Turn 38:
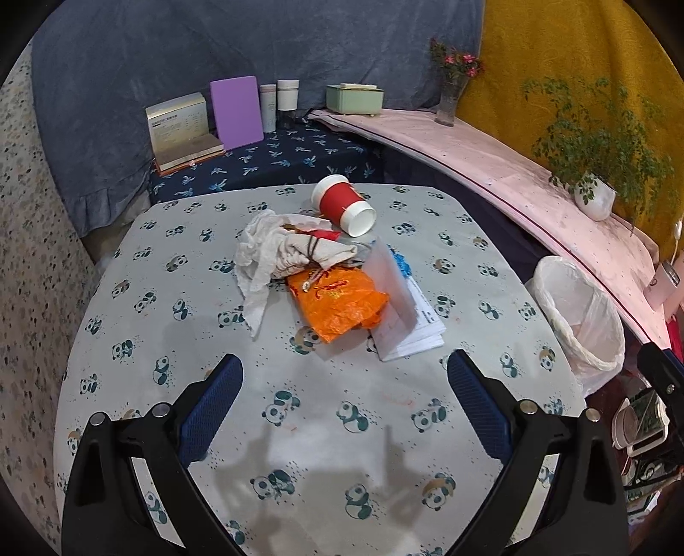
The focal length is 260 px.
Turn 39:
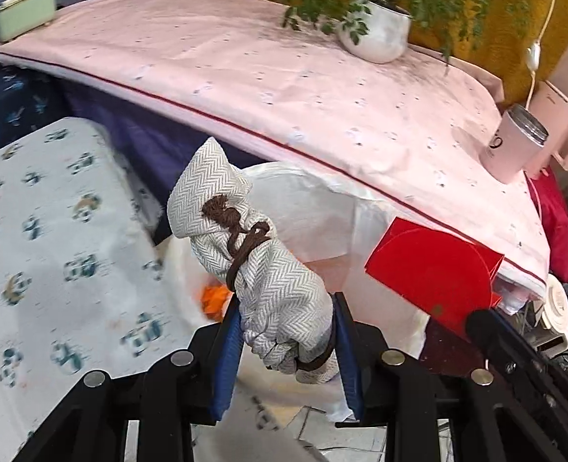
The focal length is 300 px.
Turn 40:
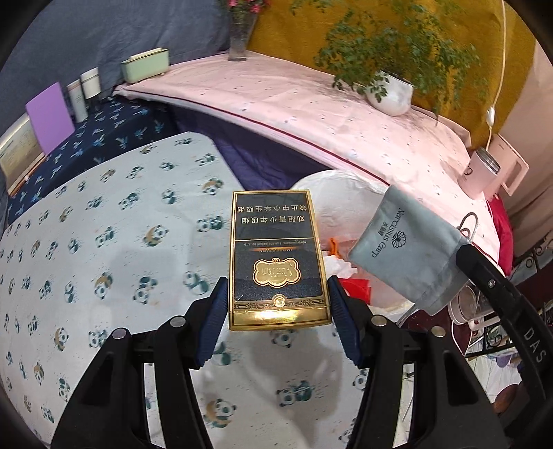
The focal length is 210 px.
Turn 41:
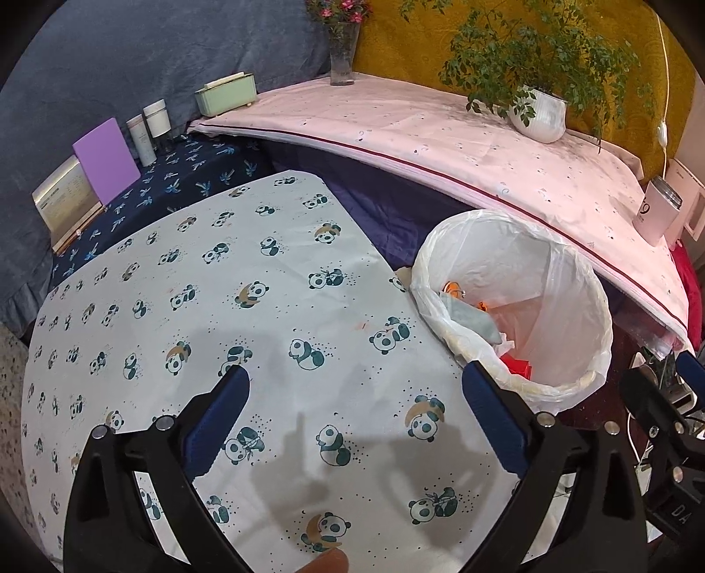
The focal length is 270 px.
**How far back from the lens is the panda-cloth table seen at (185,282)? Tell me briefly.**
Looks like 11.0 inches.

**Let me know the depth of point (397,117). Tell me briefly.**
Approximately 20.4 inches.

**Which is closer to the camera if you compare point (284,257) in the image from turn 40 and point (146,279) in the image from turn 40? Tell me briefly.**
Point (284,257) in the image from turn 40, it seems.

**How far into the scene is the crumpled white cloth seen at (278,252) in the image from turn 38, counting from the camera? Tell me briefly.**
10.8 inches or so.

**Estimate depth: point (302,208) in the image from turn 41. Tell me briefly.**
Close to 14.1 inches.

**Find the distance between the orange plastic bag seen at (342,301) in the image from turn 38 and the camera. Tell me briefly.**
Close to 9.3 inches.

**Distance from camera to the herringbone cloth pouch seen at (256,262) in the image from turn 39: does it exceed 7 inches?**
No.

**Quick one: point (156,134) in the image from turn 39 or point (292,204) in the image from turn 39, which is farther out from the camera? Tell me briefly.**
Farther: point (156,134) in the image from turn 39

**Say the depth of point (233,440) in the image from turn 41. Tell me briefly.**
6.9 inches.

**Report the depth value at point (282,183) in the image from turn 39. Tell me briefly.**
About 13.7 inches from the camera.

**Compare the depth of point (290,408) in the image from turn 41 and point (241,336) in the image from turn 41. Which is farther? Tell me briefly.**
Point (241,336) in the image from turn 41 is the farther one.

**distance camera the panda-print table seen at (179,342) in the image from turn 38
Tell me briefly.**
9.6 inches from the camera.

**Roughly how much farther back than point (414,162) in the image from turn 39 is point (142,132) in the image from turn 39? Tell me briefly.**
Roughly 10.5 inches farther from the camera.

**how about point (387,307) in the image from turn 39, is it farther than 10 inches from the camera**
Yes.

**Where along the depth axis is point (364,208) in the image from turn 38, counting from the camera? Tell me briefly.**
13.9 inches from the camera.

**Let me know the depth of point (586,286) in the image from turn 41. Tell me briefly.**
Maybe 9.9 inches.

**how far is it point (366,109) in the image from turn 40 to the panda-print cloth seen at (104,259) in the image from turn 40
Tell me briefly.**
Estimated: 28.8 inches.

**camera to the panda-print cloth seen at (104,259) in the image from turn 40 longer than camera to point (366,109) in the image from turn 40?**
No.

